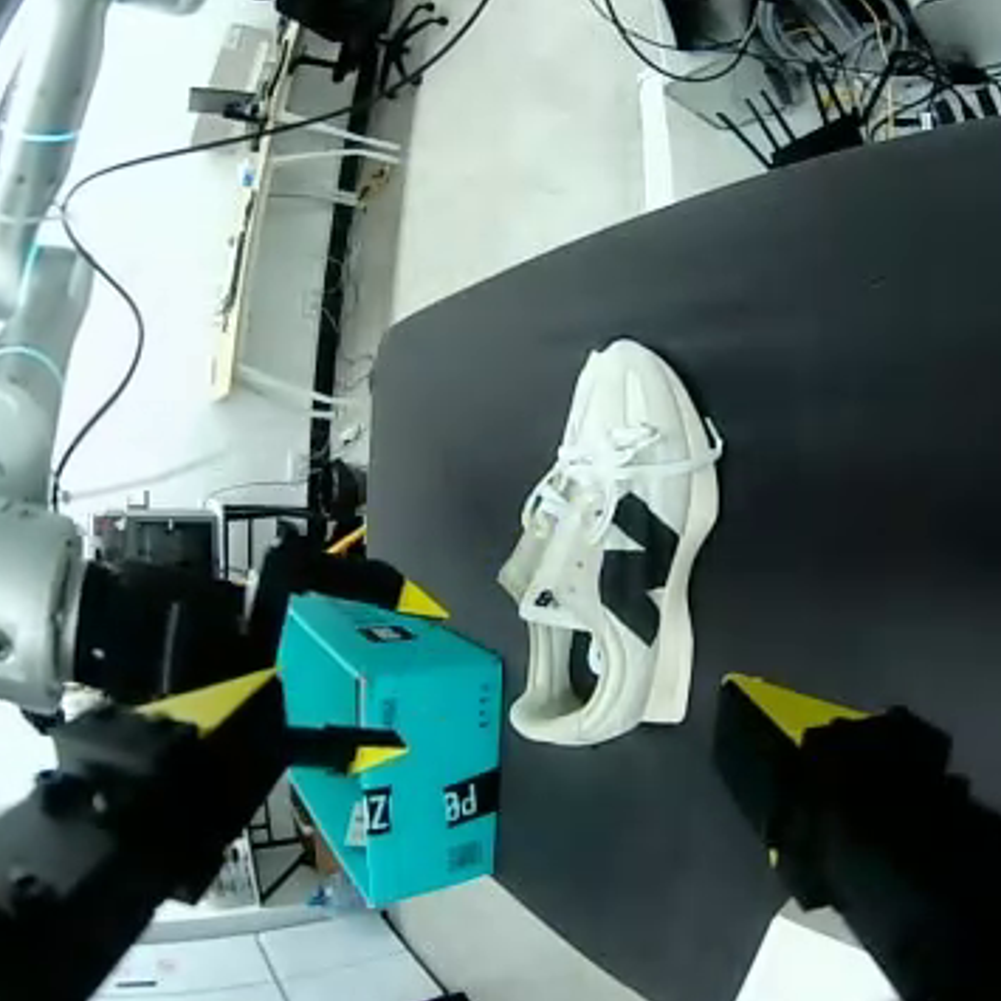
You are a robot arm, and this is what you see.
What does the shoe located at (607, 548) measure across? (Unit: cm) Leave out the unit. 12.2
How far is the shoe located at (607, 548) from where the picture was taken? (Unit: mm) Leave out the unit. 378
